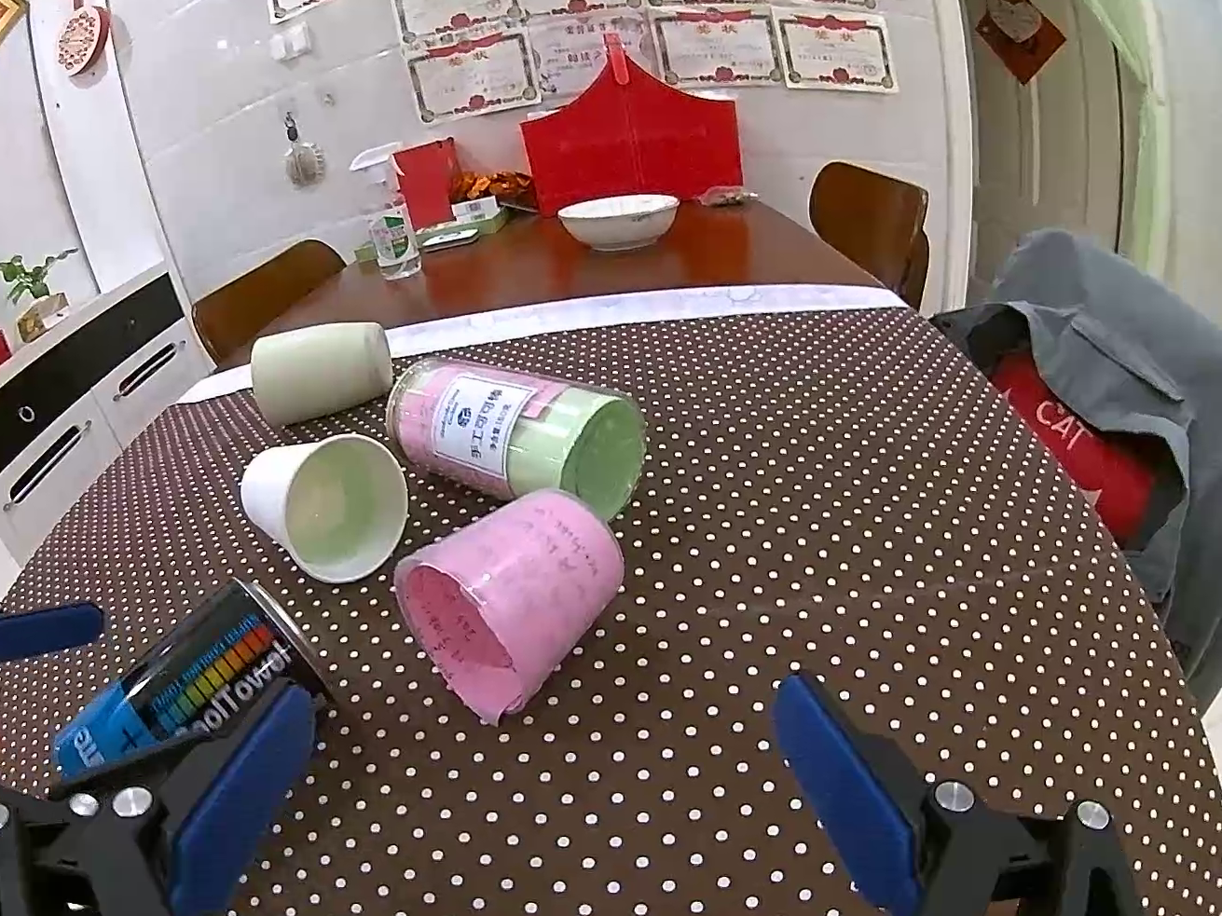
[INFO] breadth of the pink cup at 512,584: 6 centimetres.
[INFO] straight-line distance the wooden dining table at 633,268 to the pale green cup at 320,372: 39 centimetres.
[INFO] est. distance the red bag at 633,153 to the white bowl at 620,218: 40 centimetres.
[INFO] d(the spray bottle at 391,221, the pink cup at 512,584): 78 centimetres.
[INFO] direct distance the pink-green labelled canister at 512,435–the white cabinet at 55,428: 130 centimetres.
